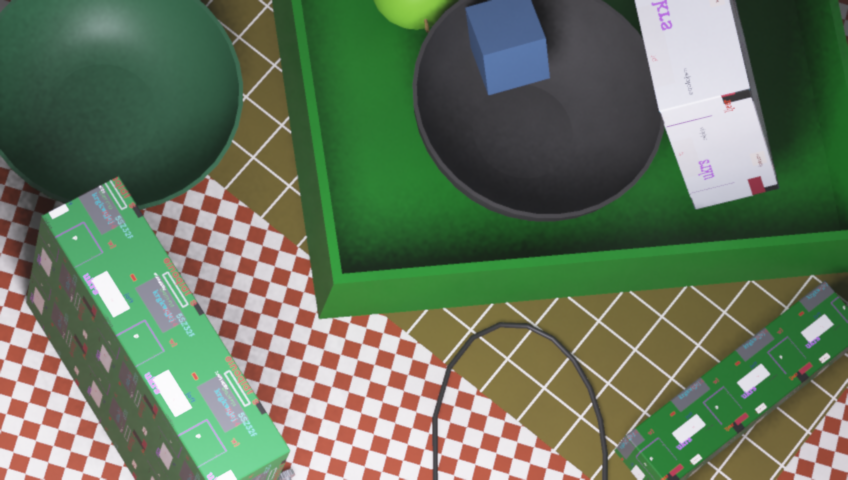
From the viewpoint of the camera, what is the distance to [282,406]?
2369mm

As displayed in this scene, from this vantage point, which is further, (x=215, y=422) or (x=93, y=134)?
(x=93, y=134)

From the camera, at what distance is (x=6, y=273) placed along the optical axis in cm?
236.8

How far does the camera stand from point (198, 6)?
2406mm

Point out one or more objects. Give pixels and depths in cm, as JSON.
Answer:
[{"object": "bowl", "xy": [116, 95], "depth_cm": 242.4}]

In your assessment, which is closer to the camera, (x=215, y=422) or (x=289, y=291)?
(x=215, y=422)

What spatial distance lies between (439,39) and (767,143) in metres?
0.24

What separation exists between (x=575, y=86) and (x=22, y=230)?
1.369 ft

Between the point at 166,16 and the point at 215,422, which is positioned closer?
the point at 215,422

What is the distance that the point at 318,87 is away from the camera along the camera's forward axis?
245.4 centimetres

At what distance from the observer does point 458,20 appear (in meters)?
2.44

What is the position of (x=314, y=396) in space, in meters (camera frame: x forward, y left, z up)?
(2.375, 0.077, -0.109)

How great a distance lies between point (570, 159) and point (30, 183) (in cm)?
39.8

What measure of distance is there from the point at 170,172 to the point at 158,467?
0.24 metres

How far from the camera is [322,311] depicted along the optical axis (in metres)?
2.38

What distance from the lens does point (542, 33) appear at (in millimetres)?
2402

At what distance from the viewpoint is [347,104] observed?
8.048 feet

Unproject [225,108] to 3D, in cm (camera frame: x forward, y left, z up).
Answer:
(240.0, 14.0, 9.3)
